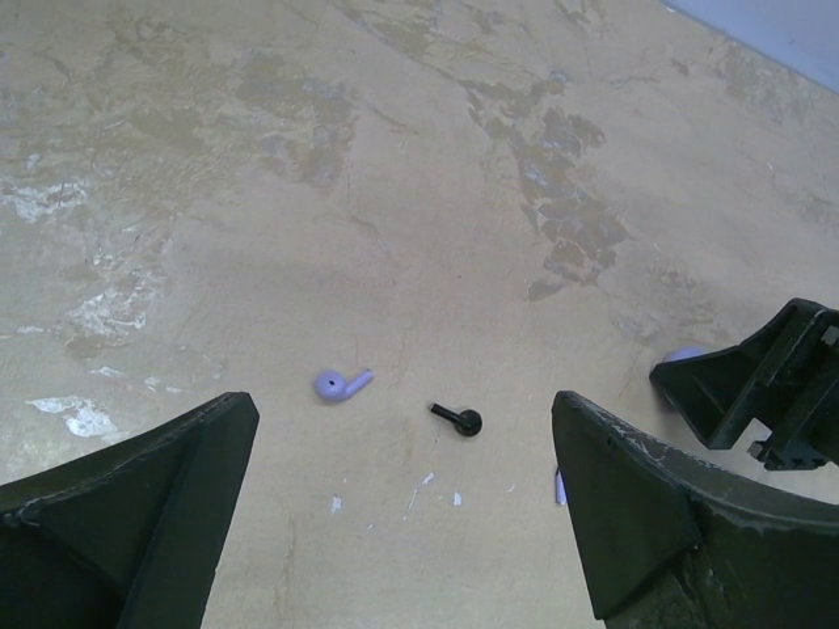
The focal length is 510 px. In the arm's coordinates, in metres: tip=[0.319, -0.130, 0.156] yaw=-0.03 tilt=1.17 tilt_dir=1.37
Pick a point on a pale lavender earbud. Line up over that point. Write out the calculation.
Pale lavender earbud: pixel (331, 385)
Spot straight below the gripper: (307, 439)
Error right in the image ~ 0.009 m
Error up in the image ~ 0.027 m
Image right, in the arm's axes = (cos(yaw), sin(yaw)) = (cos(-0.03), sin(-0.03)) = (1.000, -0.030)
Image up, in the arm's axes = (-sin(yaw), cos(yaw)) = (0.030, 1.000)
Move = error right * image right + error up * image up = 0.009 * (1.000, -0.030) + 0.027 * (0.030, 1.000) = (0.010, 0.027) m
Target = tip + move = (0.319, -0.130) + (0.010, 0.027) = (0.329, -0.103) m
Distance to move = sqrt(0.010**2 + 0.027**2) = 0.029 m
Lined up before the move (within 0.02 m)? 0.029 >= 0.02, so no
